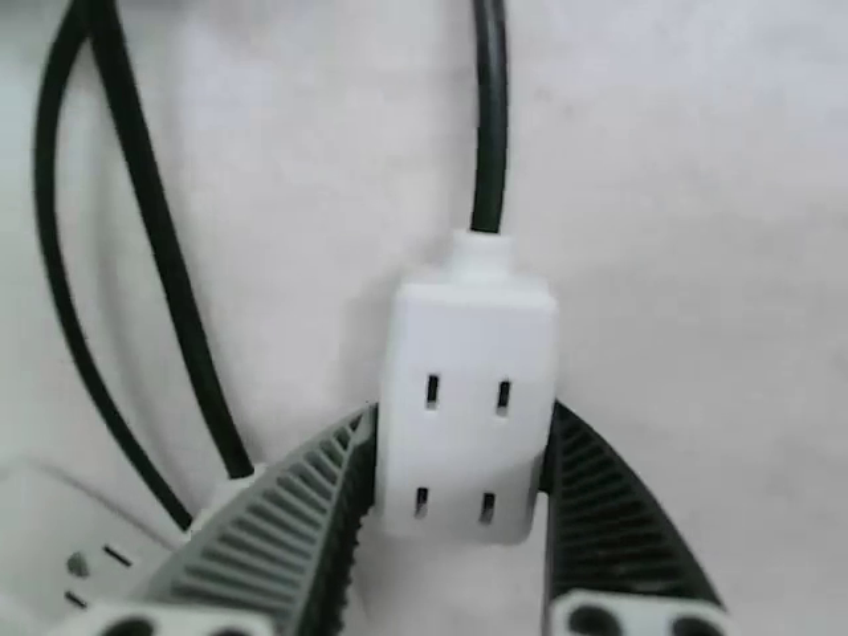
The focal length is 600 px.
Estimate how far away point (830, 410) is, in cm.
13.2
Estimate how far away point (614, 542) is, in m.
0.090
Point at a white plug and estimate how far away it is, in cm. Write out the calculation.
Position in the image: (469, 371)
Edges: (454, 537), (482, 235)
Apparent size = √((482 − 454)² + (537 − 235)²) = 303 px
True size ≈ 6.0 cm
Depth = focal length × true size ÷ apparent size = 600 × 6.0 ÷ 303 = 11.9 cm
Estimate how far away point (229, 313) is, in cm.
14.4
